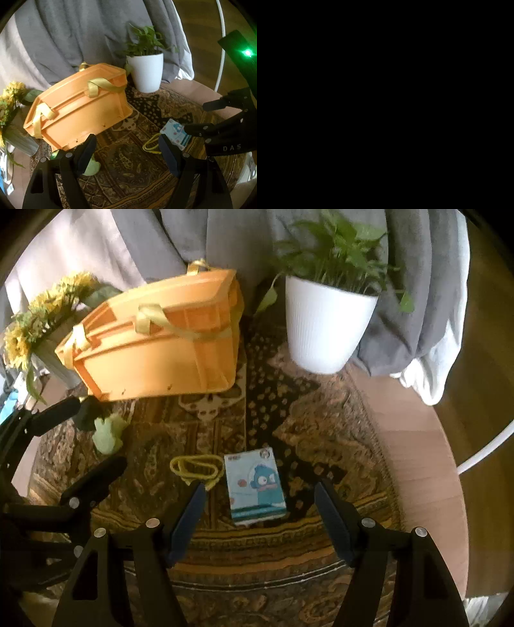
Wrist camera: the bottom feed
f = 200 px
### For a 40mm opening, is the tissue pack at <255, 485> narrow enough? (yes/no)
no

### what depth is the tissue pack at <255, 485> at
187mm

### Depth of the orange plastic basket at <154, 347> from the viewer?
215mm

